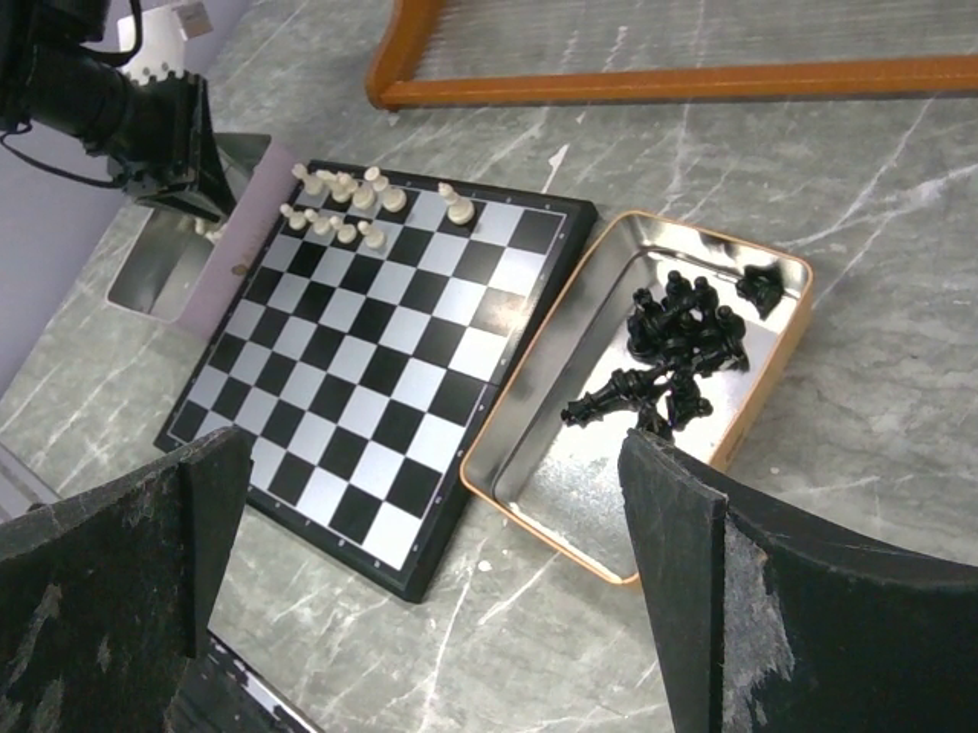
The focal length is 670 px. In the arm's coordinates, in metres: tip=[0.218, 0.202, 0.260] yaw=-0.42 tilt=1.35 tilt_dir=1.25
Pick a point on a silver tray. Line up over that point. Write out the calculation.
Silver tray: at (538, 466)
Going straight down, the gripper lands at: (649, 588)
Gap right in the picture ≈ -0.058 m
Gap up in the picture ≈ 0.075 m
Picture right, in the arm's axes = (cos(yaw), sin(yaw)) = (cos(-0.42), sin(-0.42)) = (0.913, -0.408)
Picture up, in the arm's axes = (-sin(yaw), cos(yaw)) = (0.408, 0.913)
Move = gap right × picture right + gap up × picture up = -0.058 × (0.913, -0.408) + 0.075 × (0.408, 0.913) = (-0.022, 0.092) m
Goal = tip + move = (0.218, 0.202) + (-0.022, 0.092) = (0.196, 0.294) m
Length of the move = √((-0.022)² + 0.092²) = 0.095 m
Lined up before moving (within 0.02 m)? 0.095 ≥ 0.02, so no
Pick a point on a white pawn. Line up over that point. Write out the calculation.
White pawn: at (376, 237)
Going straight down, the gripper lands at: (649, 588)
Gap right in the picture ≈ -0.170 m
Gap up in the picture ≈ 0.267 m
Picture right, in the arm's axes = (cos(yaw), sin(yaw)) = (cos(-0.42), sin(-0.42)) = (0.913, -0.408)
Picture up, in the arm's axes = (-sin(yaw), cos(yaw)) = (0.408, 0.913)
Move = gap right × picture right + gap up × picture up = -0.170 × (0.913, -0.408) + 0.267 × (0.408, 0.913) = (-0.046, 0.313) m
Goal = tip + move = (0.218, 0.202) + (-0.046, 0.313) = (0.172, 0.515) m
Length of the move = √((-0.046)² + 0.313²) = 0.316 m
Lined up before moving (within 0.02 m)? 0.316 ≥ 0.02, so no
